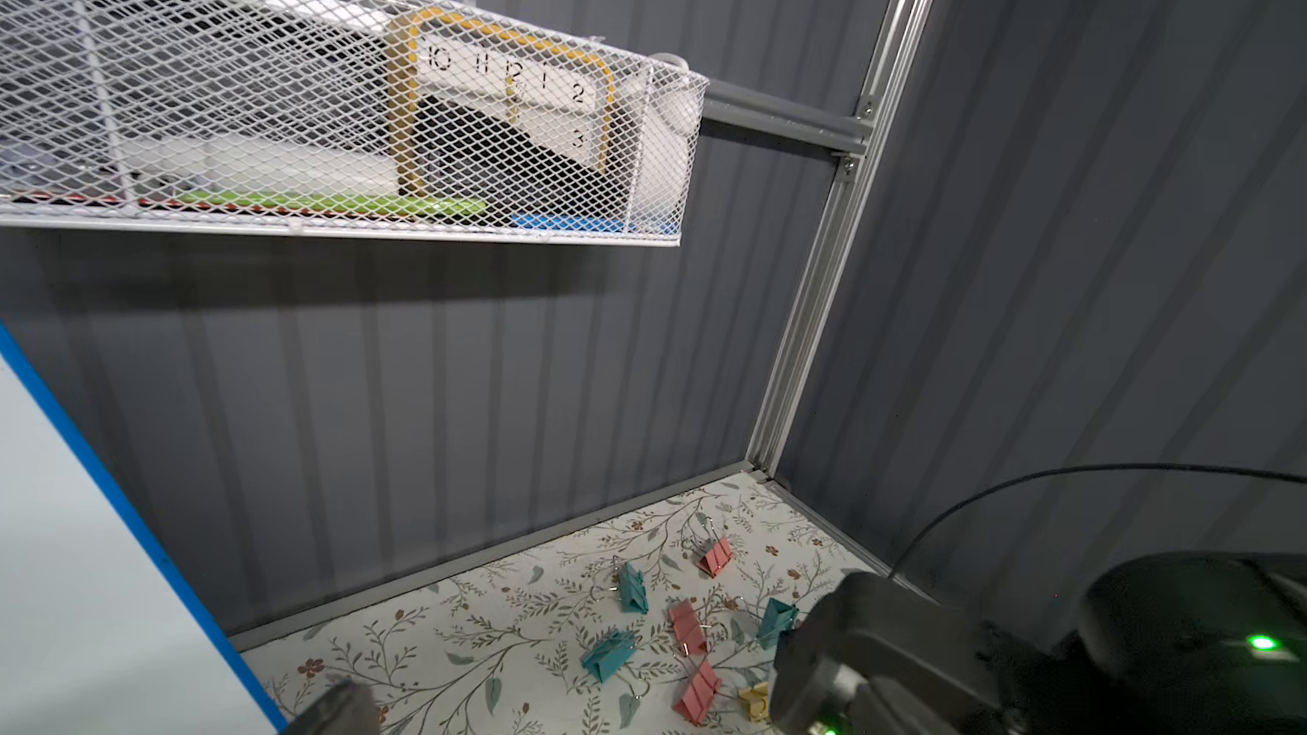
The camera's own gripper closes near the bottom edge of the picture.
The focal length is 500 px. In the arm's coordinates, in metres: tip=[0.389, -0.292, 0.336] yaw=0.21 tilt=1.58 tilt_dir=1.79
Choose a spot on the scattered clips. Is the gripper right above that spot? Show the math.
Scattered clips: pixel (697, 692)
Where the gripper would land: below the image
Error right in the image: about 0.109 m
Error up in the image: about 0.238 m
Image right, in the arm's axes = (cos(yaw), sin(yaw)) = (cos(0.21), sin(0.21)) = (0.978, 0.208)
Image up, in the arm's axes = (-sin(yaw), cos(yaw)) = (-0.208, 0.978)
Move = error right * image right + error up * image up = 0.109 * (0.978, 0.208) + 0.238 * (-0.208, 0.978) = (0.057, 0.255) m
Goal = tip + move = (0.389, -0.292) + (0.057, 0.255) = (0.446, -0.037) m
Length of the move = sqrt(0.057^2 + 0.255^2) = 0.261 m
Lined up (within 0.02 m)? 0.261 >= 0.02, so no
